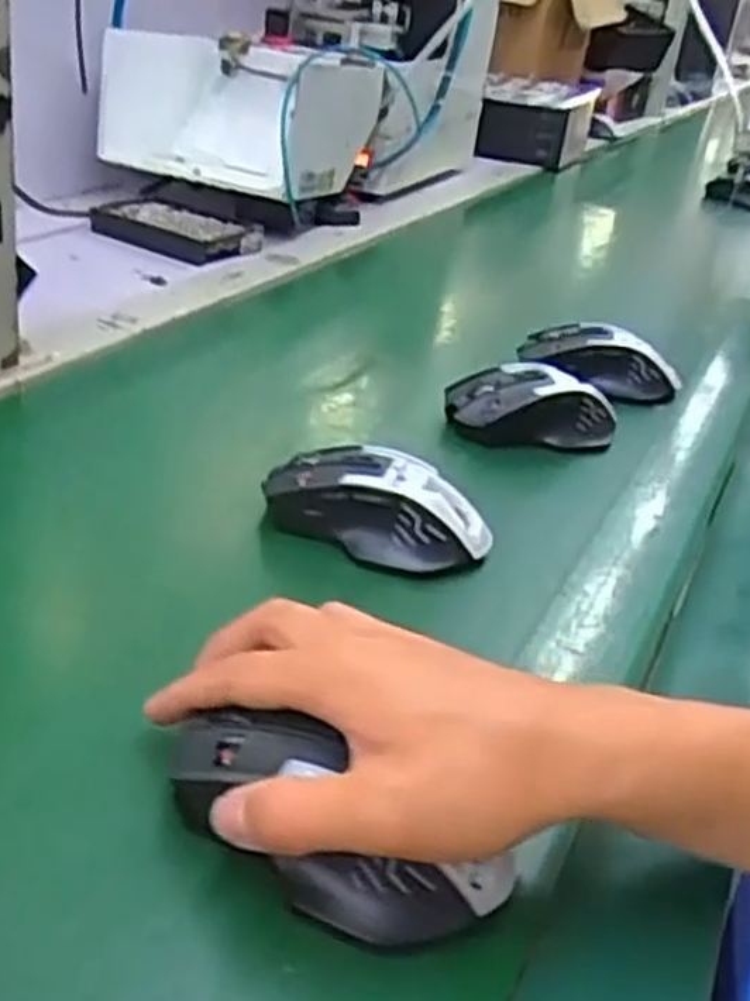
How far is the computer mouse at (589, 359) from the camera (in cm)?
71.7
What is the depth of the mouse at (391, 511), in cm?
51.2
